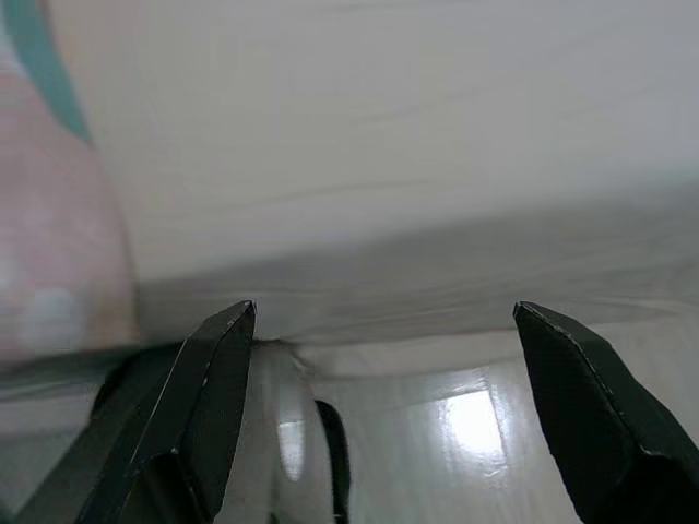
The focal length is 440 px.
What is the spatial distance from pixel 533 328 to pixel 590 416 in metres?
0.025

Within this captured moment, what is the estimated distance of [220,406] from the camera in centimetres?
8.2

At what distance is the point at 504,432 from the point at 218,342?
1.982 ft

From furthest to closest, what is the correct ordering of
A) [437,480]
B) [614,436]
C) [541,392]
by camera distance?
[437,480]
[541,392]
[614,436]

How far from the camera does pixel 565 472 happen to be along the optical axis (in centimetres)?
8.4

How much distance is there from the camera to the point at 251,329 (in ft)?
0.358

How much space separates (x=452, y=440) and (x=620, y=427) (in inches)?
22.70

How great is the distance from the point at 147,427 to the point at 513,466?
24.61 inches

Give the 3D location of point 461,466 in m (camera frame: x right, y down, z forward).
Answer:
(0.148, 0.278, 0.584)

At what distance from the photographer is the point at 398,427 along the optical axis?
596 millimetres

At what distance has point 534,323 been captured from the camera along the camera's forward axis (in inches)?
3.93

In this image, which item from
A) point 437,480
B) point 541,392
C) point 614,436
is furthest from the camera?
point 437,480

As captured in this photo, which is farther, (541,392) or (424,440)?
(424,440)

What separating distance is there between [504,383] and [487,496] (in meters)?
0.145

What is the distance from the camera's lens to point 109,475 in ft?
0.202

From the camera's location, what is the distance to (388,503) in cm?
56.9

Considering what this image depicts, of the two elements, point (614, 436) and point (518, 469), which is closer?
point (614, 436)

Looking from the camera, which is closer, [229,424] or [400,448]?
[229,424]

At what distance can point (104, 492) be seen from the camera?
6.0cm

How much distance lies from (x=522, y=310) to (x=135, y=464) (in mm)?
84

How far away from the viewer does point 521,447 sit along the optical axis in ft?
1.938

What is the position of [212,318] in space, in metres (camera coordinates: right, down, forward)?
(-0.031, 0.014, 0.100)

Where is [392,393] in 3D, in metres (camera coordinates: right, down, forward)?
(0.059, 0.188, 0.607)
